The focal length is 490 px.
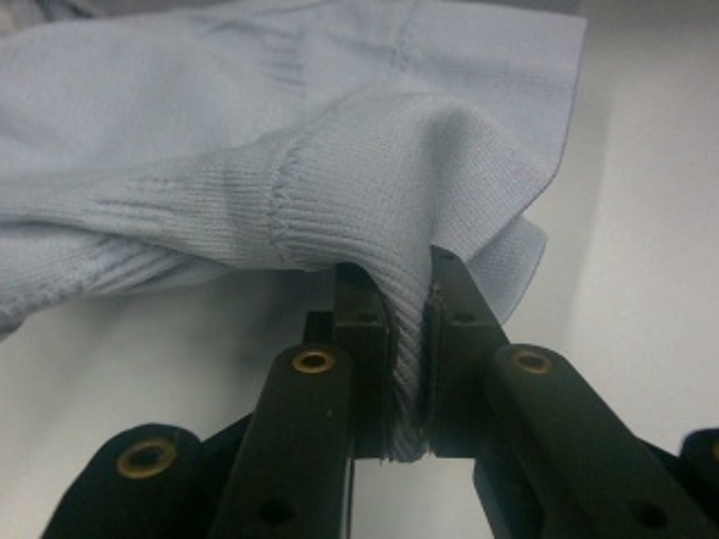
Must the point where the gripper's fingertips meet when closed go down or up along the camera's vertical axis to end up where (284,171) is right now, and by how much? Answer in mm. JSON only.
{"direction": "up", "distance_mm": 26}

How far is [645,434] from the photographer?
15.4 centimetres

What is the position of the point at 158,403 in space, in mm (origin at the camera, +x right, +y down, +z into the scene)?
(-72, 48, 173)

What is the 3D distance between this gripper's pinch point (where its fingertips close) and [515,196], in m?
0.046

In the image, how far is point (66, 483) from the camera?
6.48 inches

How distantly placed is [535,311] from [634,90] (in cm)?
10.9

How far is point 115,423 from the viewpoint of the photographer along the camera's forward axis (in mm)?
171

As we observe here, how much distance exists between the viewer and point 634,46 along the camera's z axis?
0.705ft

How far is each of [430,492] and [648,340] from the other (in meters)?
0.089

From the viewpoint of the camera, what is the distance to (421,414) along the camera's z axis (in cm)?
8.9

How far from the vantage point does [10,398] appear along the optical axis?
178 mm

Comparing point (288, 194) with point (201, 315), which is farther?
point (201, 315)

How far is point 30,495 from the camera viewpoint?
0.164 m

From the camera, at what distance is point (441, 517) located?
0.151 m

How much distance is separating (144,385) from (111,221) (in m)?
0.091

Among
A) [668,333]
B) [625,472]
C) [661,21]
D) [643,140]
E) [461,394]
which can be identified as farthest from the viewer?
[661,21]

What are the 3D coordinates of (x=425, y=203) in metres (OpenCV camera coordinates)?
(0.014, -0.014, 0.101)

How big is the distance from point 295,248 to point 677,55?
0.208 meters

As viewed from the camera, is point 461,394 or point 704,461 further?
point 461,394

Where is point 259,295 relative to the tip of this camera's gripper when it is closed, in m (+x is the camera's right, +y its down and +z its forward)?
(-0.045, 0.002, 0.072)

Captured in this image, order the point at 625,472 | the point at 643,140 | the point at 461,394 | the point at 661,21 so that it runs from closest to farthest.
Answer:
the point at 625,472 → the point at 461,394 → the point at 643,140 → the point at 661,21

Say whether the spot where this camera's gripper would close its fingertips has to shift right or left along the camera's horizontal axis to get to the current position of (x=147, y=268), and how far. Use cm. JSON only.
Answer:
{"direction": "left", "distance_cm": 6.1}

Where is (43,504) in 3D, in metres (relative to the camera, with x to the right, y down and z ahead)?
(-0.108, 0.080, 0.163)

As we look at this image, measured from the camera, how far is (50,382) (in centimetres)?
17.9

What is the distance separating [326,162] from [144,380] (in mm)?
126

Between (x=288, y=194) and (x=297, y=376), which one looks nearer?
(x=297, y=376)

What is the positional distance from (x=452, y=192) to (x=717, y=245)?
0.118 meters
